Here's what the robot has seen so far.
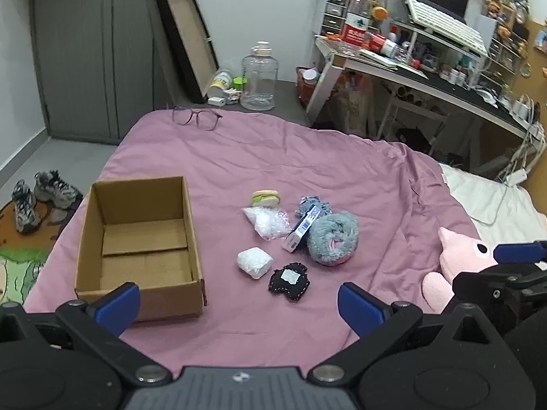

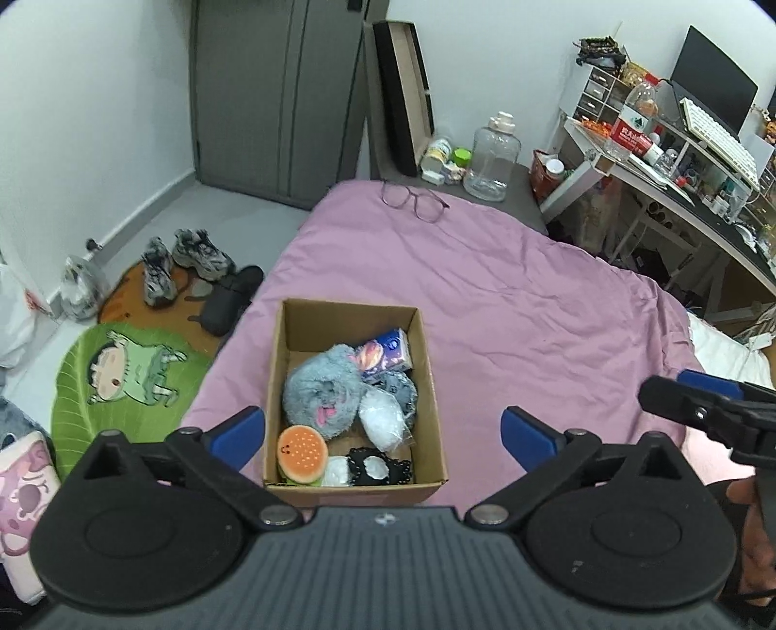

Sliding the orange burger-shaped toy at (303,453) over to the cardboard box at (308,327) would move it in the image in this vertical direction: up.
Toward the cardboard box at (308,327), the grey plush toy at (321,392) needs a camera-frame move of 2.4 centimeters to the left, 6.7 centimeters up and 5.4 centimeters forward.
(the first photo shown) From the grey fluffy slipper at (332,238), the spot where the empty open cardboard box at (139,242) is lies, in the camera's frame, 31.0 centimeters to the left, 1.0 centimeters down and 2.7 centimeters forward.
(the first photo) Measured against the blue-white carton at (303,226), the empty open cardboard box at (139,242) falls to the left in the image.
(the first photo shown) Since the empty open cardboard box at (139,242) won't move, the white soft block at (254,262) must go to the left in the image to meet it.
